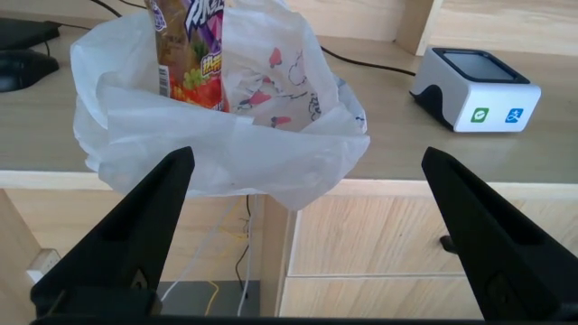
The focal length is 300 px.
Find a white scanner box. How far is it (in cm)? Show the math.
Location: (470, 90)
Edge pixels: (420, 66), (529, 120)
Size in the image = sqrt((529 - 420)^2 + (120 - 66)^2) = 122 px
True size ≈ 14.0 cm
Depth = focal length * true size / size in the image = 300 * 14.0 / 122 = 34.4 cm
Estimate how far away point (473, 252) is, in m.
0.09
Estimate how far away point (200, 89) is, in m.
0.25
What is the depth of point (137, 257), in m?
0.08
